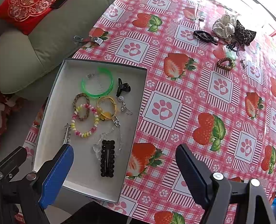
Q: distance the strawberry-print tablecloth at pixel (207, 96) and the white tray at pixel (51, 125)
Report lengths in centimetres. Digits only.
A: 39.3
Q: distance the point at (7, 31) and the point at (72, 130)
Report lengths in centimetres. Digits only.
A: 80.1
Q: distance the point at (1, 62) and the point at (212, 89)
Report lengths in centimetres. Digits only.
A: 85.2
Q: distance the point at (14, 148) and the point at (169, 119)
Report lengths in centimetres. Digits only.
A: 113.6
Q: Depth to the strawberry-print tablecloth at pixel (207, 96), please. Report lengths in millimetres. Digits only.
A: 342
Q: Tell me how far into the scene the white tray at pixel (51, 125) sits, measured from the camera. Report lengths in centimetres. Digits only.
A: 31.7
